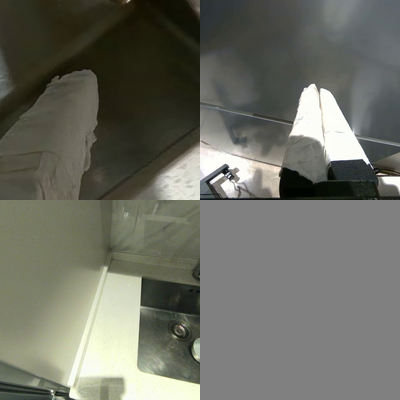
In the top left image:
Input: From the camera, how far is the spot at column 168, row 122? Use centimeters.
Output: 26.6cm or so.
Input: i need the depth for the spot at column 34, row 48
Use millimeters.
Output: 437mm, roughly.
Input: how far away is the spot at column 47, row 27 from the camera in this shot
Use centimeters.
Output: It's roughly 43.0cm from the lens.
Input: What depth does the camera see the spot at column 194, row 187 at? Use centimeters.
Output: Roughly 24.8cm.
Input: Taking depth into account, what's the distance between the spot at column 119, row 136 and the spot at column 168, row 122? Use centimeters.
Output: About 4.1cm apart.
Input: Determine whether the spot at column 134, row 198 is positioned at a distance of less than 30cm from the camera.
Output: yes
